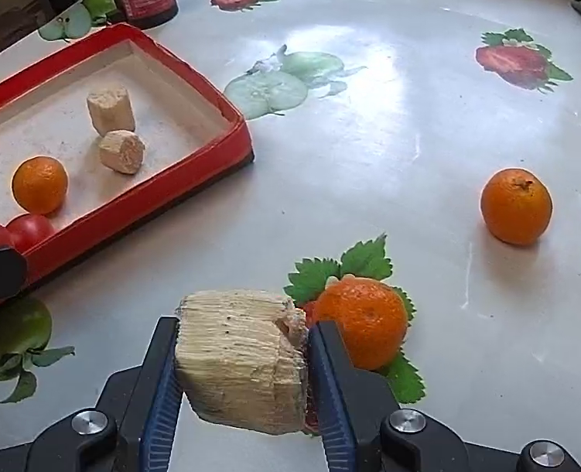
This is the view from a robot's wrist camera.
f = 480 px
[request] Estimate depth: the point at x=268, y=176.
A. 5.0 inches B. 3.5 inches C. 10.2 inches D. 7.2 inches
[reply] C
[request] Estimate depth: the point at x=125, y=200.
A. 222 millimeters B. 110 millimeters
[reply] A
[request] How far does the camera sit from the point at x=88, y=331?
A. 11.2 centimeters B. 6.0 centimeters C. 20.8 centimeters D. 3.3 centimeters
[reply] C
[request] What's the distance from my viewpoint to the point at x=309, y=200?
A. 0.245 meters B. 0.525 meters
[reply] A
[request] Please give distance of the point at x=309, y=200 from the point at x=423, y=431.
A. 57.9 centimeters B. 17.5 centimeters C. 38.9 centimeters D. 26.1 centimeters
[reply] B
